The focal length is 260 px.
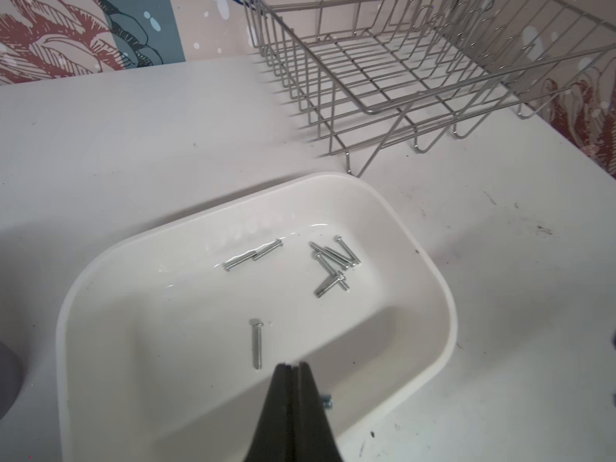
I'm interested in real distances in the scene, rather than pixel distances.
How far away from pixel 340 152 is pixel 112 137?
0.283 m

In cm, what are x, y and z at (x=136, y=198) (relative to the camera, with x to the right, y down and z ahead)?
(-18.5, -3.3, 26.6)

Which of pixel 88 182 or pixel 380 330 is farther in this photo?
pixel 88 182

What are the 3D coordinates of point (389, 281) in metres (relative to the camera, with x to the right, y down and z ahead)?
(0.076, 0.044, 0.251)

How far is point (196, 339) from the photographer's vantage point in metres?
0.211

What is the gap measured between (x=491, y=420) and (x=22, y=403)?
1.172 ft

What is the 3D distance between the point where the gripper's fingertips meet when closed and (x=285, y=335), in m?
0.134

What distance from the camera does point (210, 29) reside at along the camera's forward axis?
1.275 feet

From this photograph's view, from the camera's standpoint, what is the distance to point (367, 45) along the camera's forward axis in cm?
48.2

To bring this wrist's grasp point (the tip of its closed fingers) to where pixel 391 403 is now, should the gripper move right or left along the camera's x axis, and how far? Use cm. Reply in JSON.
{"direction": "right", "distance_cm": 5.5}

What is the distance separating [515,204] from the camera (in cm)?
35.0

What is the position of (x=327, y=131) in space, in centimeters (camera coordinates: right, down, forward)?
(2.6, -13.0, 36.2)

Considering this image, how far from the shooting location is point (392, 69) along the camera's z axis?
18.20 inches

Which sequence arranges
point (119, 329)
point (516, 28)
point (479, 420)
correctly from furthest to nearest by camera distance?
1. point (516, 28)
2. point (479, 420)
3. point (119, 329)

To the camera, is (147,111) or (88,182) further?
(147,111)

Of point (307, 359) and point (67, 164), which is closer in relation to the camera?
point (307, 359)

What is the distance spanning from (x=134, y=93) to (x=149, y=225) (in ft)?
0.692

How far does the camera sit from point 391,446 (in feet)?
0.665

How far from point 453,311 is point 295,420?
15.9 cm

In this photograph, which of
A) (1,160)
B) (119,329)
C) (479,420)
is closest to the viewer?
(119,329)

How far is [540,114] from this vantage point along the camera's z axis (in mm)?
519

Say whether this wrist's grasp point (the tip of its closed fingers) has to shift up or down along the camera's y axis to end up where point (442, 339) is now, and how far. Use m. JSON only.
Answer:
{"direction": "down", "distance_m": 0.021}

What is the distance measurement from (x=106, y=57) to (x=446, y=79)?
53.9 cm

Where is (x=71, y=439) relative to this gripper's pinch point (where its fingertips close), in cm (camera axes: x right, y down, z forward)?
(-11.3, 5.0, 2.8)

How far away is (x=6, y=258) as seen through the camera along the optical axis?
217 millimetres

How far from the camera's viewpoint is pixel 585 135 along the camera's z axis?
0.476m

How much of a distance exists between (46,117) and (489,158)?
1.942 feet
